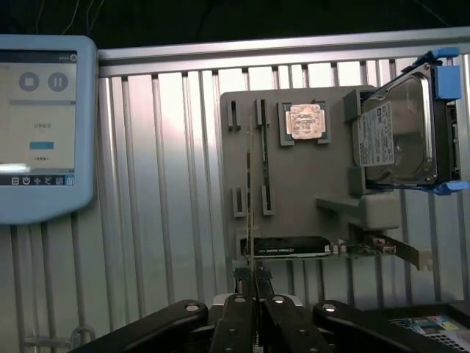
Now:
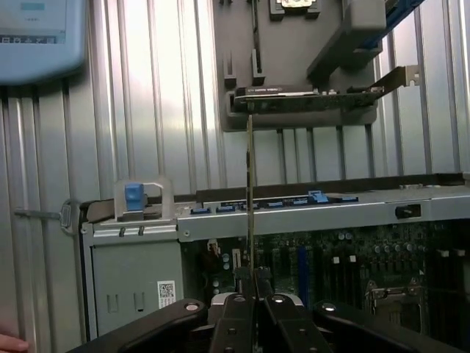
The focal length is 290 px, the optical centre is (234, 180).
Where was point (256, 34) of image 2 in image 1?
[266, 169]
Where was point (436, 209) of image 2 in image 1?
out of view
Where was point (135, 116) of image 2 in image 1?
[144, 243]
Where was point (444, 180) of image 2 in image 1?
[453, 315]
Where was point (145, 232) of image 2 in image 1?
out of view
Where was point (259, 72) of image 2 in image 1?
[269, 209]
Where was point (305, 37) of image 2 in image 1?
[315, 164]
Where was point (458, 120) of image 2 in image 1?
[468, 244]
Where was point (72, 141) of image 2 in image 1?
[81, 268]
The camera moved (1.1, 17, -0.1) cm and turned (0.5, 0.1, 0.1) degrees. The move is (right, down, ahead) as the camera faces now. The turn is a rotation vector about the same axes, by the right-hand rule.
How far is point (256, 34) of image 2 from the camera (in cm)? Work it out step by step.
In image 1: (266, 169)
Lens distortion: small
Without the rotation = (266, 169) rotated by (-0.5, -0.1, -0.1) degrees = (265, 171)
Parallax in y = 171 - 34 = 137 px
Pixels from centre = 171 - 180 = -9 px
Depth = (focal length * move down - pixels from centre * move ahead) / parallax = (290 * 17 - (-9) * (-0.1)) / 137 = (4930 - 0.9) / 137 = 4929.1 / 137 = 36.0 cm
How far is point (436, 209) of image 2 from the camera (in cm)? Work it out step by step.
In image 1: out of view, so can't triangulate
Depth by eye: about 21.5 cm
